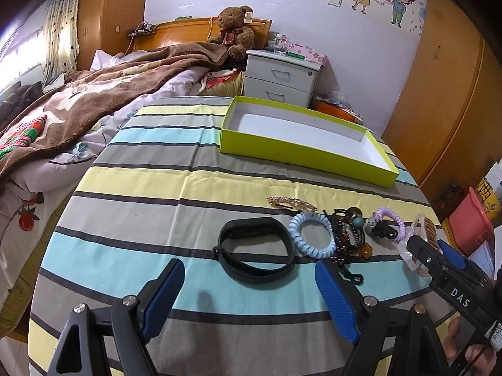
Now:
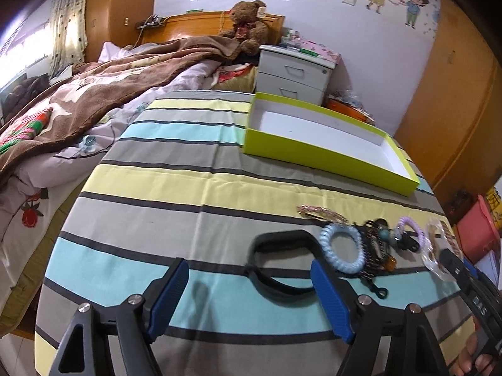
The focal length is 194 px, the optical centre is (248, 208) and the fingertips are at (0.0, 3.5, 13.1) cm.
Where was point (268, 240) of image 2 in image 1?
[235, 226]
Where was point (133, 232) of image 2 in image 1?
[119, 224]
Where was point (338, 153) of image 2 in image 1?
[315, 149]
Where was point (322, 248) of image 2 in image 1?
[291, 234]
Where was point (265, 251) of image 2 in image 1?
[234, 237]
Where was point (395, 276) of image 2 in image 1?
[372, 263]
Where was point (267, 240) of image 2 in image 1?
[234, 227]
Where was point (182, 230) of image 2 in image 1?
[161, 220]
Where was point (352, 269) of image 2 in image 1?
[321, 254]
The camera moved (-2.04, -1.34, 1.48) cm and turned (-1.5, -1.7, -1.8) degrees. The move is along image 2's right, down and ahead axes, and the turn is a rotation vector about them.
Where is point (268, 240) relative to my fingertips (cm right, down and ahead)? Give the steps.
Match in image 1: (235, 226)
Lens distortion: small
With the camera's turn undone = (235, 226) rotated by (1.5, 1.7, 1.8) degrees = (240, 221)
Shift in x = 240 − 268 = -28 px
Pixels from centre = 240 − 248 = -8 px
Depth = (focal length × move right − pixels from centre × move ahead) / shift = (194 × (-2.04) − (-8) × 1.48) / (-28) = (-395.76 − (-11.84)) / (-28) = -383.92 / (-28) = 13.7 cm
Right of the camera = (x − centre x) × depth / focal length = (268 − 248) × 13.7 / 194 = 1.4 cm
Down from the camera = (y − centre y) × depth / focal length = (240 − 208) × 13.7 / 194 = 2.3 cm
From the fingertips = (right, down, depth) − fingertips = (1.4, 2.3, 13.7) − (0.0, 3.5, 13.1) = (1.4, -1.2, 0.6) cm
Would closing now pinch that exact spot? maybe
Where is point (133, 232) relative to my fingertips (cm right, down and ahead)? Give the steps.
Match in image 1: (119, 224)
Lens distortion: too large to triangulate
Estimated depth ≈ 14.2 cm
Right of the camera ≈ -9.8 cm
Down from the camera ≈ 2.0 cm
From the fingertips = (right, down, depth) − fingertips = (-9.8, 2.0, 14.2) − (0.0, 3.5, 13.1) = (-9.8, -1.5, 1.1) cm
Would closing now pinch that exact spot? no
